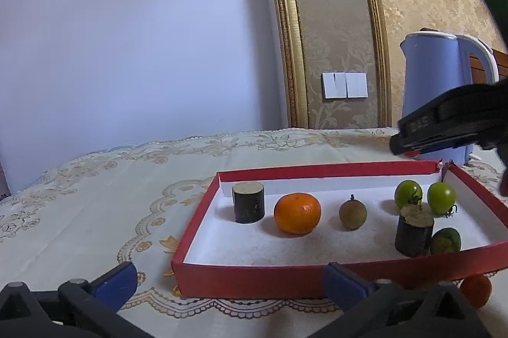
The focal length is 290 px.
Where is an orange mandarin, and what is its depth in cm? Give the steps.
Pixel: (297, 212)
Edges: (273, 214), (321, 214)
Size in the image = 321 - 273 = 48 px
Physical size ~ 4.6 cm
Distance from the camera = focal length * physical size / size in the image = 290 * 4.6 / 48 = 27.8 cm
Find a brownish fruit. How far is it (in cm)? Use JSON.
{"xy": [352, 214], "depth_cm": 25.3}
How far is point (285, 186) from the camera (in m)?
0.349
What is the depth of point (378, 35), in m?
0.794
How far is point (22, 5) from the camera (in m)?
0.713
